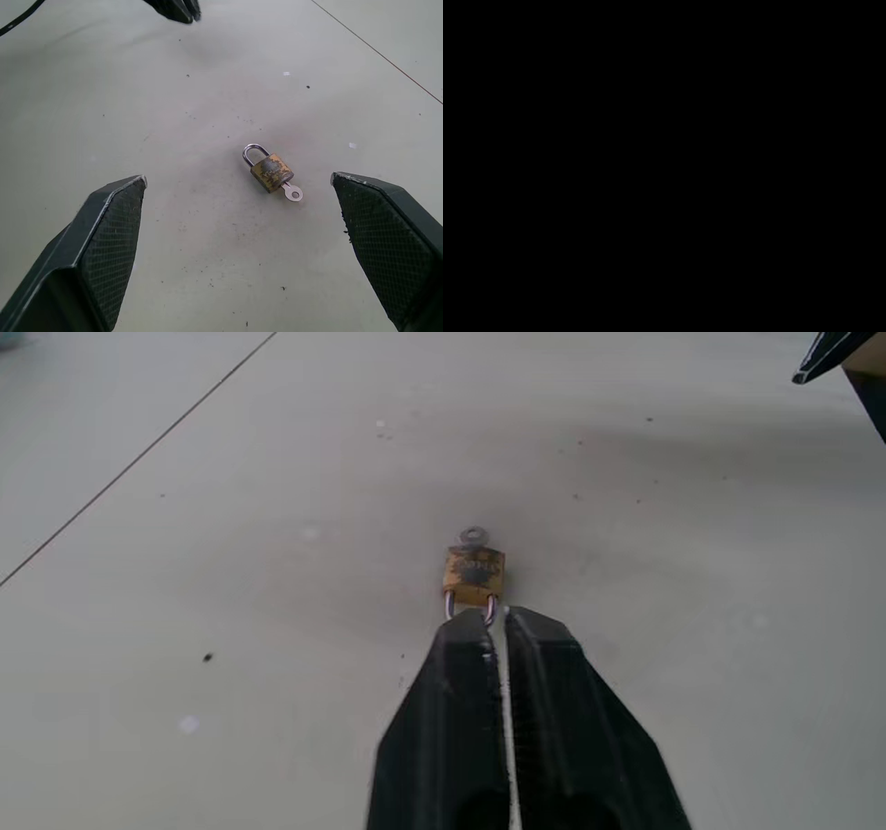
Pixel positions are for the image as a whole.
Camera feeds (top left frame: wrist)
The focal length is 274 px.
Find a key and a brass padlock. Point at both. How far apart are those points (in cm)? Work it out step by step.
Key: pixel (293, 193), depth ≈ 20.2 cm
Brass padlock: pixel (269, 171), depth ≈ 20.3 cm
Offset across the image ≈ 2.4 cm
Depth offset = 20.3 - 20.2 = 0.1 cm
Distance = √(offset across the image² + depth offset²) = √(2.4² + 0.1²) = 2.4 cm
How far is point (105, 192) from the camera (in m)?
0.075
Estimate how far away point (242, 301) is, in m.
0.162
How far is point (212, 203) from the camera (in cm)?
20.4
